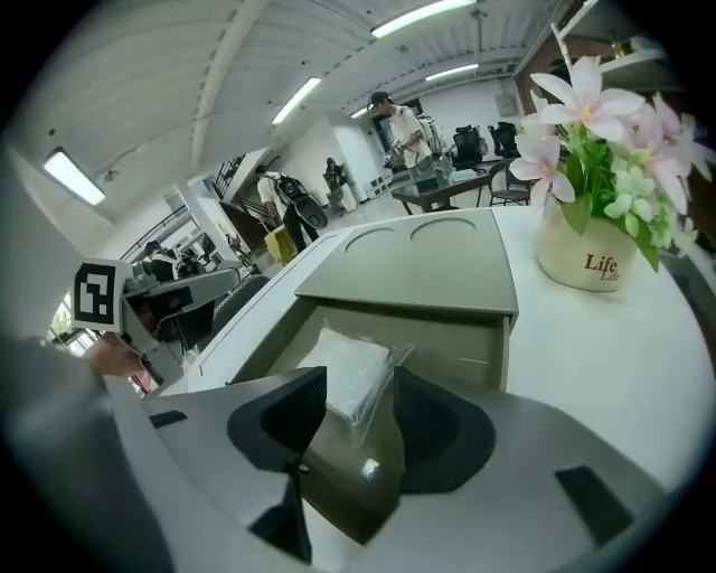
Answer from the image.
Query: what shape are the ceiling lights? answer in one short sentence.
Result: they're long, thin rectangles.
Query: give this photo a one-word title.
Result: gripper
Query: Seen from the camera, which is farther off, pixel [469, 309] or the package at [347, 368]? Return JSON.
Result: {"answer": "package at [347, 368]"}
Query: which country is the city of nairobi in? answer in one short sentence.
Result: nairobi is in kenya.
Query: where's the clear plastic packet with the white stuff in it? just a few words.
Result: in the open tray
